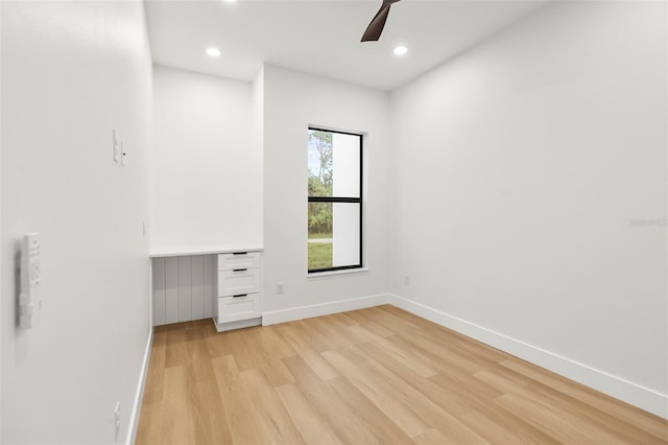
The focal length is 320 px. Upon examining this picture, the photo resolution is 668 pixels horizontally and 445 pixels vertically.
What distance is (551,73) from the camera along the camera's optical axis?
2400mm

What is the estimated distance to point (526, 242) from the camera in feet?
8.46

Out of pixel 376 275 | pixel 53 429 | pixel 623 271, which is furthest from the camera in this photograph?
pixel 376 275

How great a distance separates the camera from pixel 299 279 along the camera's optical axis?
11.6 ft

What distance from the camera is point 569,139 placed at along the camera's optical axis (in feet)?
7.55

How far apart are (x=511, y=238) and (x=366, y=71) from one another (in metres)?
2.32

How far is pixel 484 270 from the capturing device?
2.92m

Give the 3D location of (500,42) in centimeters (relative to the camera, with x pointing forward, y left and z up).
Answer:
(277, -145, 157)

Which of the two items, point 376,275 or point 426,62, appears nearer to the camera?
point 426,62

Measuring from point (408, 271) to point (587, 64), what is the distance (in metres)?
2.47

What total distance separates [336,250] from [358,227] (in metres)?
0.44

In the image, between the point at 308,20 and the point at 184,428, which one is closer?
the point at 184,428

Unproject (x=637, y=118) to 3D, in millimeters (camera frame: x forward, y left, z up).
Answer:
(1979, -1887, 646)

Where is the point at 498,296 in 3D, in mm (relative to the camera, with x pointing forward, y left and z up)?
(2799, -1446, -647)

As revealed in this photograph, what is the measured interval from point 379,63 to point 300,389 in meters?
3.14

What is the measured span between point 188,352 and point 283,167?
1.97 meters

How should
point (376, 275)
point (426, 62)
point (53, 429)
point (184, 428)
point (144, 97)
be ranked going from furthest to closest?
point (376, 275)
point (426, 62)
point (144, 97)
point (184, 428)
point (53, 429)

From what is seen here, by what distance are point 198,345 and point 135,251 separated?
1.29 m

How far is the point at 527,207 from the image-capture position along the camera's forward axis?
8.43 ft

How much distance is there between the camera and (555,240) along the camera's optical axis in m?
2.39

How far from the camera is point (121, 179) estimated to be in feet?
4.75

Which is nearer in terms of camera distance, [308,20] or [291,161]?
[308,20]

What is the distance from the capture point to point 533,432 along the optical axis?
1.71 m
